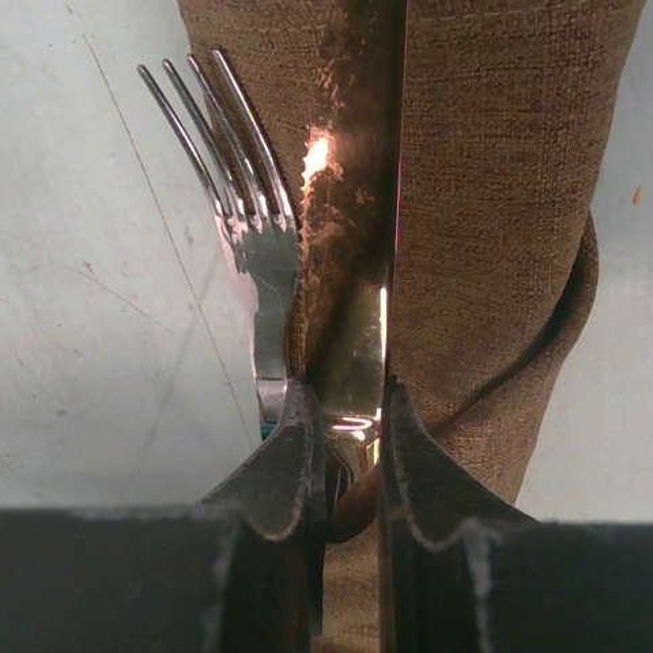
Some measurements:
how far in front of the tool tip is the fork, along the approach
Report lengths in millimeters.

43 millimeters

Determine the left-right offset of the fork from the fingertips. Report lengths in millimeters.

28 millimeters left

